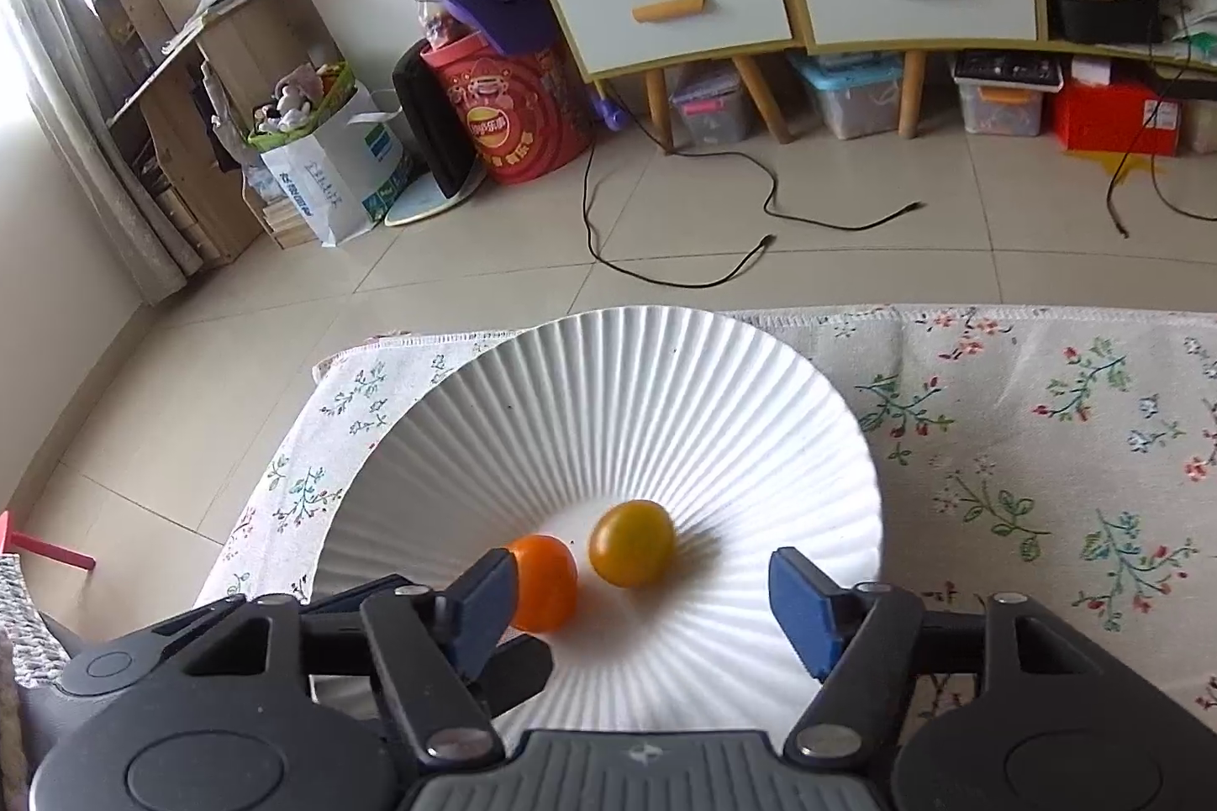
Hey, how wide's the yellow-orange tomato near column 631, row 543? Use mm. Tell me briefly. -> That'd be about 28 mm.
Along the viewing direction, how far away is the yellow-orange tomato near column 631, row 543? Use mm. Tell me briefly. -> The yellow-orange tomato near column 631, row 543 sits about 201 mm away.
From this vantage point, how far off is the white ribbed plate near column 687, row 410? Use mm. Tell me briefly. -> The white ribbed plate near column 687, row 410 sits about 232 mm away.
